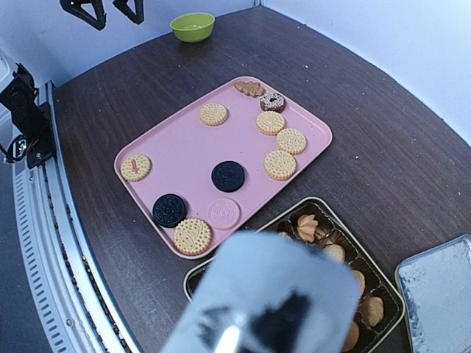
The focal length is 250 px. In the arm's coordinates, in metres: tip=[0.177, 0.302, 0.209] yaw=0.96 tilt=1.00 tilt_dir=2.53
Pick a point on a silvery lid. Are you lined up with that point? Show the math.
Silvery lid: pixel (441, 283)
Where the gripper would land if lowered straight down: (245, 316)
Gap right in the image: about 0.289 m
Gap up in the image: about 0.001 m
Image right, in the arm's axes = (cos(yaw), sin(yaw)) = (cos(0.96), sin(0.96)) = (0.574, 0.819)
Image up, in the arm's axes = (-sin(yaw), cos(yaw)) = (-0.819, 0.574)
Move = gap right * image right + gap up * image up = 0.289 * (0.574, 0.819) + 0.001 * (-0.819, 0.574) = (0.165, 0.237) m
Target = tip + move = (0.177, 0.302) + (0.165, 0.237) = (0.342, 0.539) m
Length of the move = sqrt(0.165^2 + 0.237^2) = 0.289 m
Lined up (within 0.02 m)? 0.289 >= 0.02, so no
